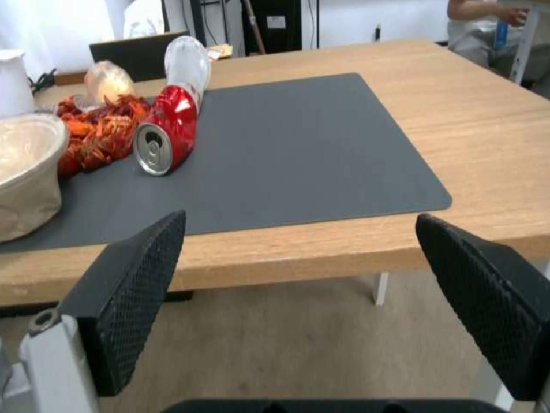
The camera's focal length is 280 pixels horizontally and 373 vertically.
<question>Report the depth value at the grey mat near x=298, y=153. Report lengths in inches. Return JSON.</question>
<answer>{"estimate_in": 14.9}</answer>
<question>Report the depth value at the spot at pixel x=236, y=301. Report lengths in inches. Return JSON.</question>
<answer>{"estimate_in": 46.2}</answer>
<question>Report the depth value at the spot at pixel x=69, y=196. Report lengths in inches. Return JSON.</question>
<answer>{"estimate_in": 13.7}</answer>
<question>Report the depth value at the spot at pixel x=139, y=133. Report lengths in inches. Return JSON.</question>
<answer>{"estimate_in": 13.5}</answer>
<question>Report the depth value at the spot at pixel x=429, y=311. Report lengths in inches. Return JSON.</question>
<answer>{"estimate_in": 42.0}</answer>
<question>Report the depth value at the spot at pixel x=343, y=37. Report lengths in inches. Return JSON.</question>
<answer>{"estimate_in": 106.6}</answer>
